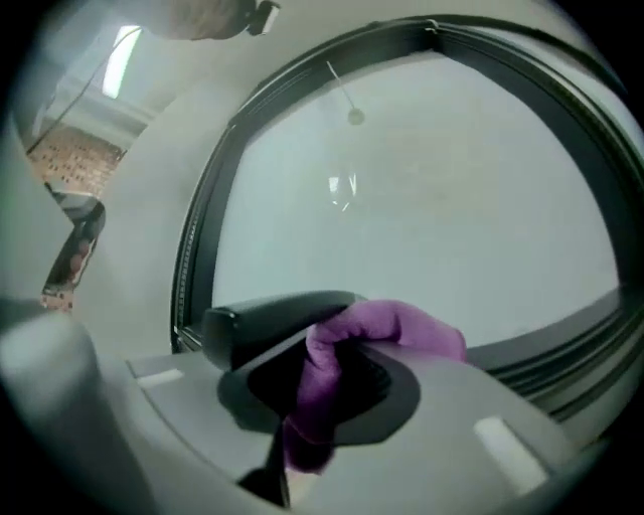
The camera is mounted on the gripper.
distance camera point (268,131)
I need it in cm. Digits only.
Answer: 44.3
Is point (191,252) or point (376,277) the nearer one?
Answer: point (376,277)
What's the depth of point (339,171) in this frame in cm? Digits only.
Answer: 23.5
How far do you reckon point (268,131) is from point (339,171) in cm? Digits only.
Answer: 43.5
In this image, which is closer: point (333,347) or point (415,176)?
Answer: point (333,347)
What is the Euclidean distance between point (359,256) and point (376,277) in cm? Digits only.
Answer: 3.3
From where this photo was taken, how far away is point (359,256) in cm? Digits only.
Answer: 18.7
